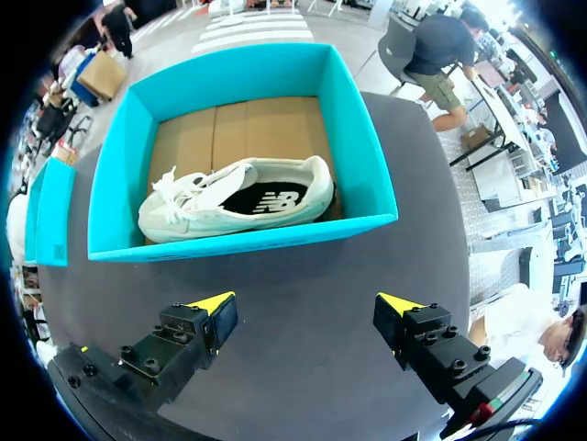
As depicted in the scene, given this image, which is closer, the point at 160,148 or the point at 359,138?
the point at 359,138

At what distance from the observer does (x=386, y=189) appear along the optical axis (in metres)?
0.175

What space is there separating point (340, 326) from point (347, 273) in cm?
9.0

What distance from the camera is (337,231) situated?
0.184 m

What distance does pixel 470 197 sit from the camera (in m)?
1.305

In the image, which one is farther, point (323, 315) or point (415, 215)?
point (415, 215)

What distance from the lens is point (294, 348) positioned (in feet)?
0.874

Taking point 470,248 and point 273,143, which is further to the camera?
point 470,248

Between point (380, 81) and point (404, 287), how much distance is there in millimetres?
1965

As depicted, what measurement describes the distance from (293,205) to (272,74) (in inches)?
9.63

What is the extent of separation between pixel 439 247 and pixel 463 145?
1989 millimetres

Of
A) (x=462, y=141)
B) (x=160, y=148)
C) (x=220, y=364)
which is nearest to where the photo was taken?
(x=220, y=364)

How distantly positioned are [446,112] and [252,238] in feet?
7.093

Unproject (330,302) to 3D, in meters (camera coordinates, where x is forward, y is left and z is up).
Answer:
(0.285, -0.038, -0.120)

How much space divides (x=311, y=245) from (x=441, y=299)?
30.3 centimetres

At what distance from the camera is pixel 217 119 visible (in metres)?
0.304

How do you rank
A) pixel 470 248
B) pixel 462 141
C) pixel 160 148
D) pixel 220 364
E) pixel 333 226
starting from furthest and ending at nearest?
1. pixel 462 141
2. pixel 470 248
3. pixel 160 148
4. pixel 220 364
5. pixel 333 226

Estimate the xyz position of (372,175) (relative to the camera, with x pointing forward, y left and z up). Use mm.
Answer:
(196, -72, 54)

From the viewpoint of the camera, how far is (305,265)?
0.951 ft

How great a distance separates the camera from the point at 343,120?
0.244 meters

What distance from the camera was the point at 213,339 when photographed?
2.84 inches

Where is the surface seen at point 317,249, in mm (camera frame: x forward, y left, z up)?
(296, -18, -36)

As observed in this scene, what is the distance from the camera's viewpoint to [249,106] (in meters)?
0.316
